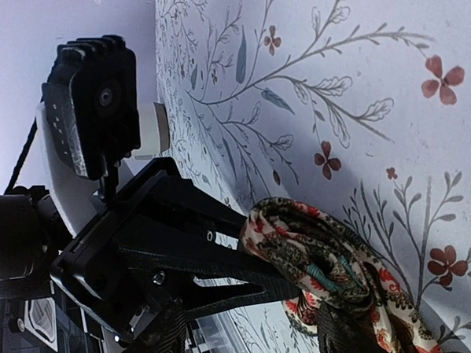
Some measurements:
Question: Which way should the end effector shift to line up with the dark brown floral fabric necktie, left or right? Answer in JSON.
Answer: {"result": "right"}

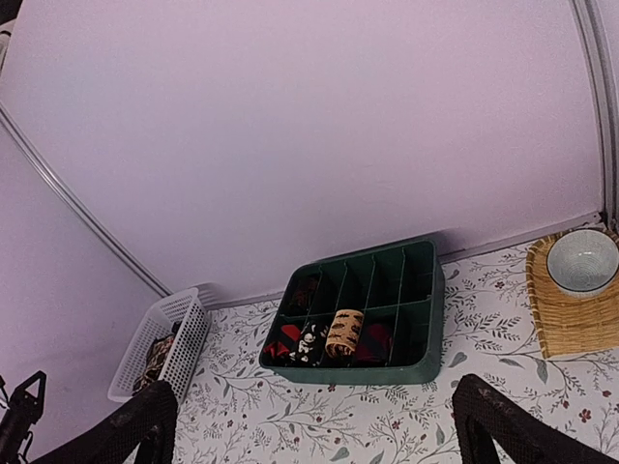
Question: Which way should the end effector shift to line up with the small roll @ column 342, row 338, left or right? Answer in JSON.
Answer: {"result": "right"}

